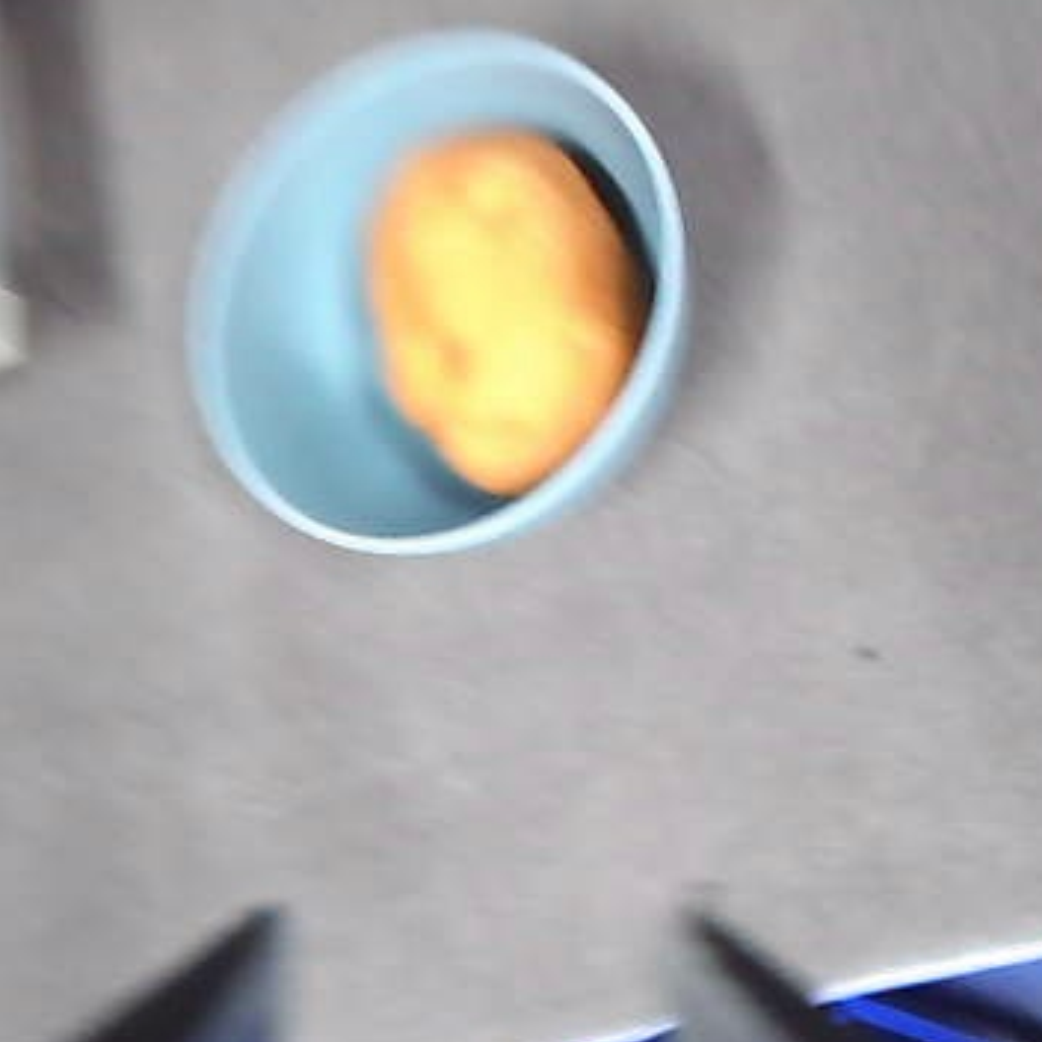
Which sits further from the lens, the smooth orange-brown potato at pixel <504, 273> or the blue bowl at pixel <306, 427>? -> blue bowl
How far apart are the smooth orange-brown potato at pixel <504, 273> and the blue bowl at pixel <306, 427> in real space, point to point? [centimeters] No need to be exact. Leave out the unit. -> 8
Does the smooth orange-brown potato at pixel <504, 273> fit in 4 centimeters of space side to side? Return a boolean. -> false
